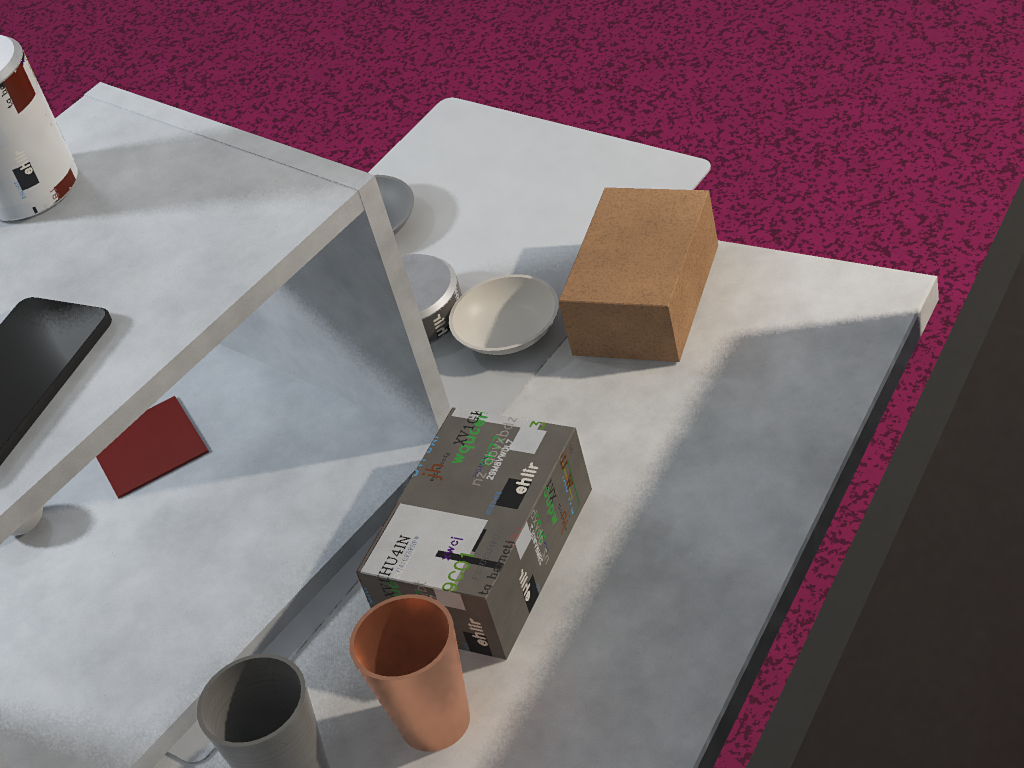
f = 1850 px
For the log: distance between the box at pixel (481, 524) and the tile at pixel (151, 448) (m)?
Answer: 0.33 m.
How far away does the tile at pixel (151, 448) sit from the point where this was shot (m)?
Answer: 1.45 m.
What distance separates the cup at pixel (406, 649) from the bowl at pixel (504, 314) (m)?
Answer: 0.37 m.
